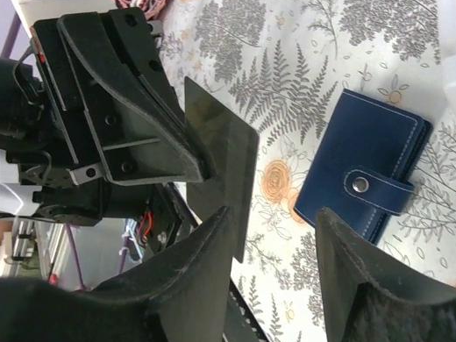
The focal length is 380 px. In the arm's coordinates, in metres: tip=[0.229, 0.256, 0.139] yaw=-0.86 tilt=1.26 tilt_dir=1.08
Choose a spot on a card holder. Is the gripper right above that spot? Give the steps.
Card holder: pixel (374, 139)
Going straight down, the gripper lands at: (435, 227)
Offset right in the image ≈ -0.029 m
Offset up in the image ≈ 0.060 m
Image right, in the arm's axes = (cos(yaw), sin(yaw)) = (cos(-0.86), sin(-0.86)) = (0.652, -0.758)
Image up, in the arm's axes = (-sin(yaw), cos(yaw)) = (0.758, 0.652)
Move = offset right * image right + offset up * image up = -0.029 * (0.652, -0.758) + 0.060 * (0.758, 0.652) = (0.027, 0.061) m
Target = tip + move = (0.229, 0.256) + (0.027, 0.061) = (0.256, 0.317) m
Distance to move = sqrt(0.027^2 + 0.061^2) = 0.067 m
Lined up (within 0.02 m)? 0.067 >= 0.02, so no
